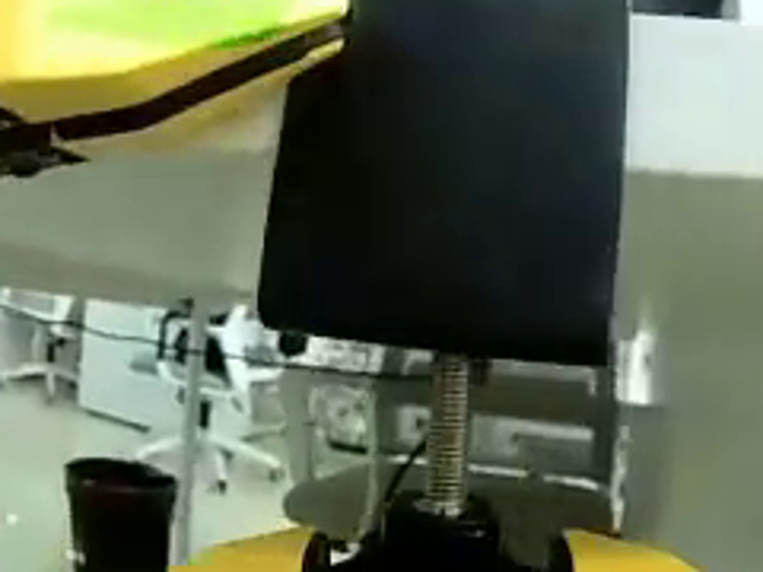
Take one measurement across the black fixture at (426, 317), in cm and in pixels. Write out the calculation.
Actual size: about 4.6 cm
Edges: (263, 304), (612, 333)
Size in the image = sqrt((612 - 263)^2 + (333 - 304)^2) = 350 px
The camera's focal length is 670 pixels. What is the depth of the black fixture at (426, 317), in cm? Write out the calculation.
Depth = focal length * actual size / size in the image = 670 * 4.6 / 350 = 8.8 cm
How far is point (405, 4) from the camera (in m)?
0.093
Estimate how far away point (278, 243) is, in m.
0.091
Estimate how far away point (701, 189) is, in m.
0.089
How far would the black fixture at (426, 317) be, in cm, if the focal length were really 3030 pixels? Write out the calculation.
Depth = focal length * actual size / size in the image = 3030 * 4.6 / 350 = 39.8 cm
